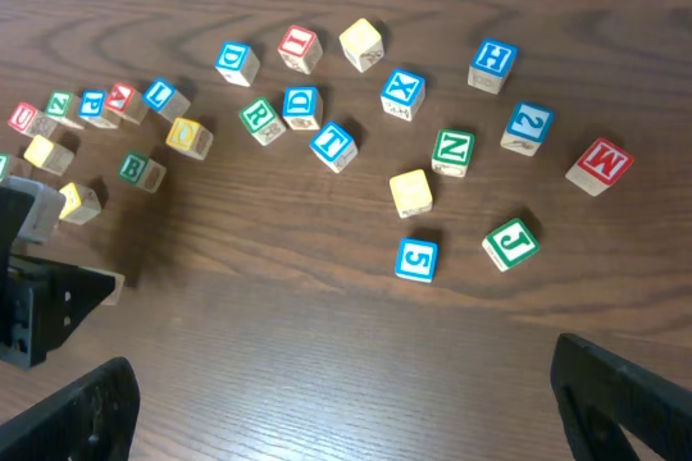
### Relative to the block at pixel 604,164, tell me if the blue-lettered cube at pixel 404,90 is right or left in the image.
left

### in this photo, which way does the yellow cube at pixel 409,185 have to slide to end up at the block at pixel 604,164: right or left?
right

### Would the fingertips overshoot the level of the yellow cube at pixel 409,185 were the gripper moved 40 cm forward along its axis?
yes

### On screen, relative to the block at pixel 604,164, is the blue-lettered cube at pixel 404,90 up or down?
up

